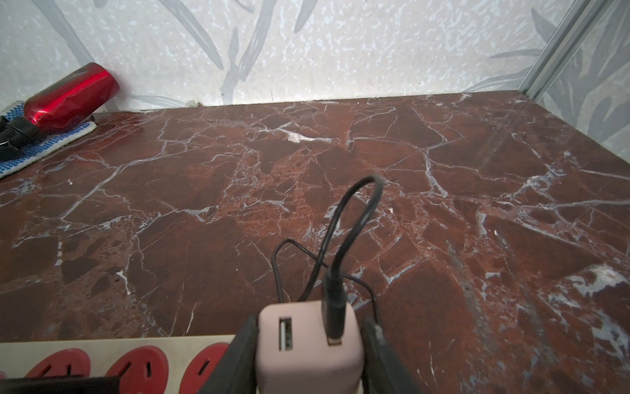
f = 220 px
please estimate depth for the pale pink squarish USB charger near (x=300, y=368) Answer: 0.075 m
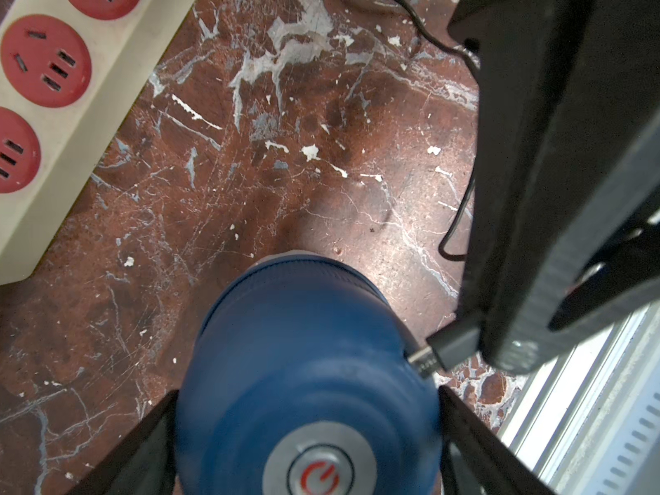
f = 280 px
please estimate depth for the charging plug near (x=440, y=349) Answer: 0.075 m
